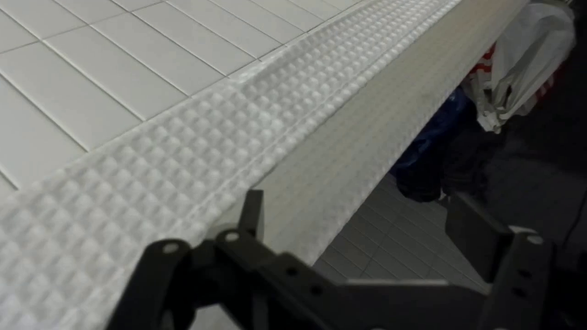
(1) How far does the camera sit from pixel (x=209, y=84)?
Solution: 50.3 cm.
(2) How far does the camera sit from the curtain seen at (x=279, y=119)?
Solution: 18.6 cm.
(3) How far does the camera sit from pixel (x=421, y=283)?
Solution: 9.5 cm.
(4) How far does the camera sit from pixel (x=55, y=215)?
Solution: 14.2 cm.
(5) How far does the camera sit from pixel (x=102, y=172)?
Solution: 15.5 cm.
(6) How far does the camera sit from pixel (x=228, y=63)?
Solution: 54.3 cm.
